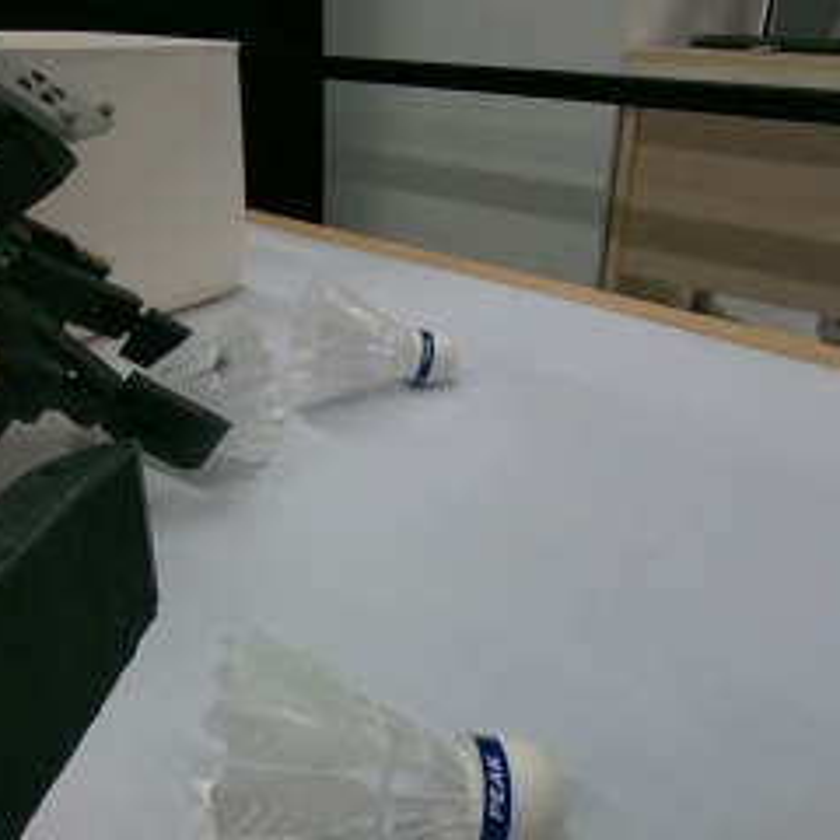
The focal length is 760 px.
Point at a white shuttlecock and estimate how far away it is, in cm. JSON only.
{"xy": [358, 351], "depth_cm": 35.5}
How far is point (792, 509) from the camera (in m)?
0.29
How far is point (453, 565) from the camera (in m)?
0.26
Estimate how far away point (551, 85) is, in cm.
118.1
